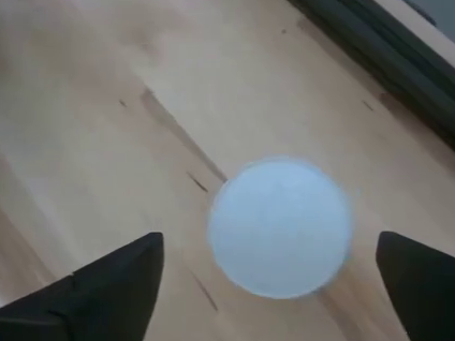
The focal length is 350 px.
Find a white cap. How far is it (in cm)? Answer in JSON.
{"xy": [281, 222], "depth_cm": 11.3}
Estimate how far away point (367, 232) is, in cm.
17.3
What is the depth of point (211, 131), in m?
0.192
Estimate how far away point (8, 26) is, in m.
0.221
